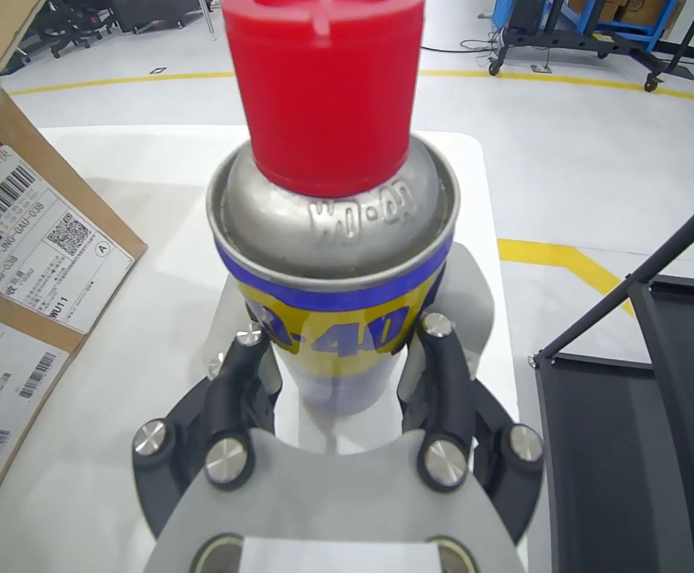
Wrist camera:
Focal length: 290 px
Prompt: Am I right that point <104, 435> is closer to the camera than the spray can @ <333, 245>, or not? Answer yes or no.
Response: no

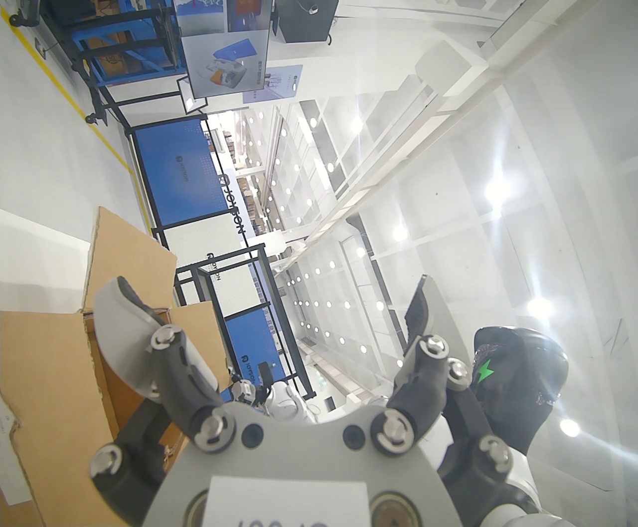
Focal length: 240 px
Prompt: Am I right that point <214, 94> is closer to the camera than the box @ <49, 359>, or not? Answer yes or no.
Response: no

